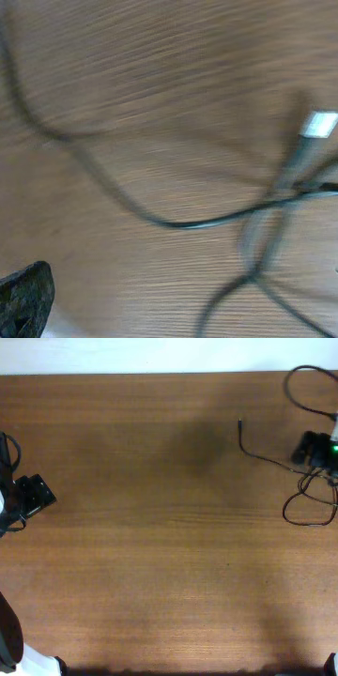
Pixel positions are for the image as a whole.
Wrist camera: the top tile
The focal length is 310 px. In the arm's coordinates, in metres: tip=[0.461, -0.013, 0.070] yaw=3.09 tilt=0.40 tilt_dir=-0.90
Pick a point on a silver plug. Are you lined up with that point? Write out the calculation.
Silver plug: pixel (322, 122)
Going straight down, the gripper lands at: (242, 213)
Error right in the picture ≈ 0.039 m
Error up in the picture ≈ 0.050 m
Picture right, in the arm's axes = (cos(yaw), sin(yaw)) = (cos(3.09), sin(3.09)) = (-0.999, 0.052)
Picture up, in the arm's axes = (-sin(yaw), cos(yaw)) = (-0.052, -0.999)
Move = error right × picture right + error up × picture up = 0.039 × (-0.999, 0.052) + 0.050 × (-0.052, -0.999) = (-0.042, -0.048) m
Target = tip + move = (0.461, -0.013) + (-0.042, -0.048) = (0.419, -0.061) m
Length of the move = √((-0.042)² + (-0.048)²) = 0.064 m
Lined up (within 0.02 m)? 0.064 ≥ 0.02, so no
